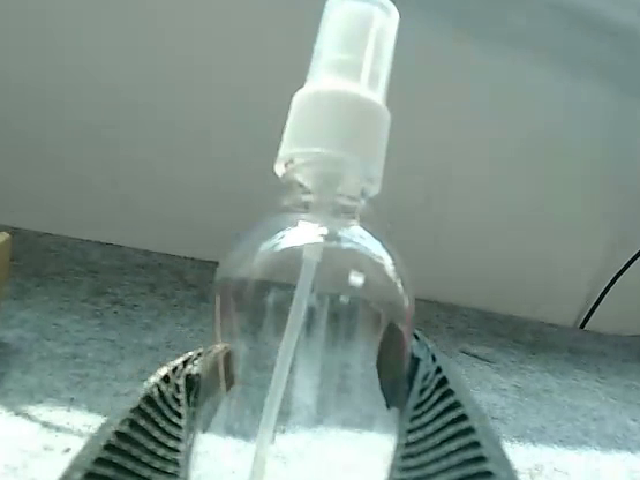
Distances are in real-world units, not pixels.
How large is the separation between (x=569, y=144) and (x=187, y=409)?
39.5 cm

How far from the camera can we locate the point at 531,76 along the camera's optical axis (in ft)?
1.261

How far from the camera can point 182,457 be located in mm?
91

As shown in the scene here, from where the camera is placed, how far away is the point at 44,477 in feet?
0.479

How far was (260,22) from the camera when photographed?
12.94 inches

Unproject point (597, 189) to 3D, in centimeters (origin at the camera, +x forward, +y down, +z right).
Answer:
(43.1, -4.1, 22.8)

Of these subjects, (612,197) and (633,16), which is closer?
(633,16)

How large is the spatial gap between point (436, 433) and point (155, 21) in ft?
0.991

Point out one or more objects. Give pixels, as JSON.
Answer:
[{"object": "upright capped bottle", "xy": [316, 307]}]

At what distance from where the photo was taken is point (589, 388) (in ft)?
1.063

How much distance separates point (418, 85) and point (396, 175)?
64 millimetres

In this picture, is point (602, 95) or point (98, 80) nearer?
point (98, 80)

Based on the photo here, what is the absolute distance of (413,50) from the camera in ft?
1.173

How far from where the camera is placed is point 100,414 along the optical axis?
177mm

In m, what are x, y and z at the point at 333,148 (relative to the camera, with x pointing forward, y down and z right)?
(0.111, -0.020, 0.003)

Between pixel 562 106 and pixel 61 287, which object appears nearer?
pixel 61 287

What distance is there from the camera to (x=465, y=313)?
401 mm

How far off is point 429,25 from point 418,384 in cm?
31.0
